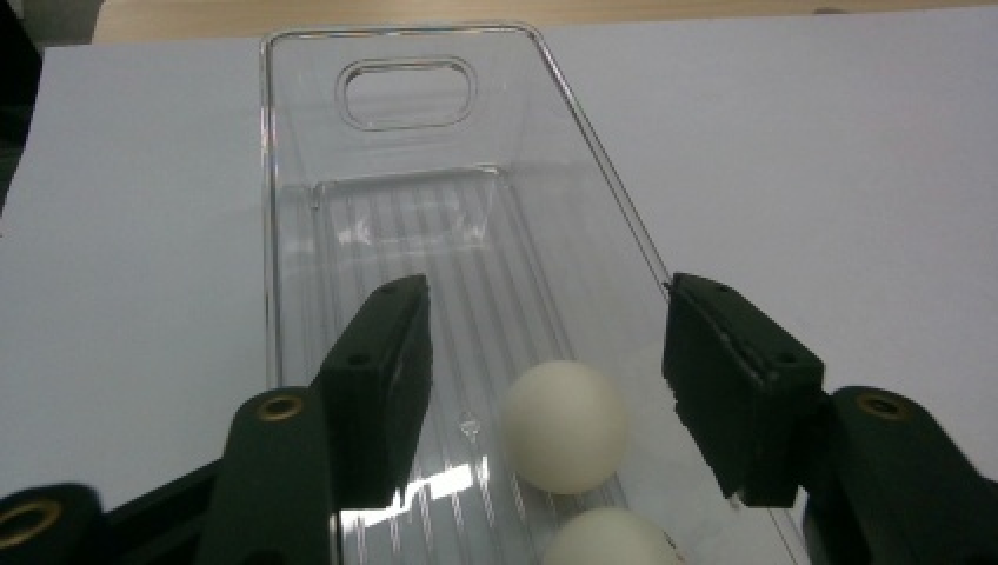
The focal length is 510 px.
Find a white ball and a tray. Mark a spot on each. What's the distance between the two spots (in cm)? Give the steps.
White ball: pixel (563, 406), depth ~ 14.9 cm
Tray: pixel (441, 177), depth ~ 24.6 cm
Offset across the image ~ 9.8 cm
Depth offset = 24.6 - 14.9 = 9.7 cm
Distance = sqrt(offset across the image**2 + depth offset**2) = sqrt(9.8**2 + 9.7**2) = 13.8 cm
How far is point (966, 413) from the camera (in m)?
0.208
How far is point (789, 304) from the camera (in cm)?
22.9
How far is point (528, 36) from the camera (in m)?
0.195
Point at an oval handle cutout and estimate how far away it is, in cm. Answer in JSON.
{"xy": [417, 90], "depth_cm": 22.2}
